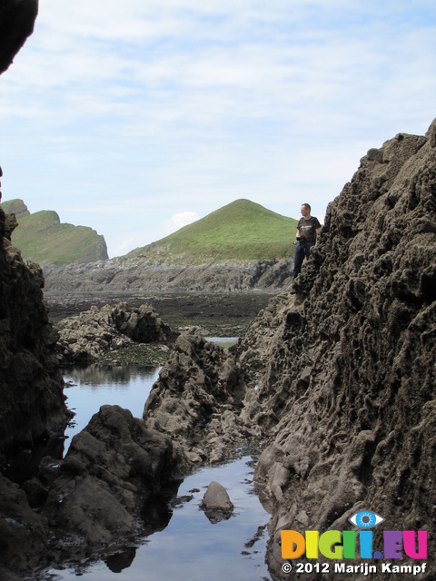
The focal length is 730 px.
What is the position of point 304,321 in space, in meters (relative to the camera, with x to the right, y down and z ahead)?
(2.35, 0.85, 19.81)

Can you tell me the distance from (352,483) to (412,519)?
1984 millimetres

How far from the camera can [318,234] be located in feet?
66.1

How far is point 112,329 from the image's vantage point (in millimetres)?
43469

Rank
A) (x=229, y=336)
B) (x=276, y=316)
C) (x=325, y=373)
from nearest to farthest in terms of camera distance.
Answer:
(x=325, y=373), (x=276, y=316), (x=229, y=336)

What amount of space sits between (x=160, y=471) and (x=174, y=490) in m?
0.54

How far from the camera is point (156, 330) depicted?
44938mm

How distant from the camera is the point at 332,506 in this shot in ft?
36.1

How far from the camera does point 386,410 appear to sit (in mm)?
11102

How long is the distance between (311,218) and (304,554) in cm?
1352

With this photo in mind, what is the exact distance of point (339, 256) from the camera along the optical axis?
1773 centimetres

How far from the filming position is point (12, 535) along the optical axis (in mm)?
11453

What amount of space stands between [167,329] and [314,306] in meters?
28.0

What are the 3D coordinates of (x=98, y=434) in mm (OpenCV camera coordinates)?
(-2584, 3115, 15805)

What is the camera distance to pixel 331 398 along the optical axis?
1395cm

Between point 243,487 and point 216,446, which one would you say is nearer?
point 243,487

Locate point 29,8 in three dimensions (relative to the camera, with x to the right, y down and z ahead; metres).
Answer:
(-2.68, -4.01, 10.40)

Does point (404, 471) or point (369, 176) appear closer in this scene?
point (404, 471)

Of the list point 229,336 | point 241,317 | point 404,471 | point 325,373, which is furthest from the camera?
point 241,317

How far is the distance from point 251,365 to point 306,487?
61.7 feet

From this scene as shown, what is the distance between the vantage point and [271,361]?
2183cm

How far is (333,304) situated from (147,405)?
27.9 ft
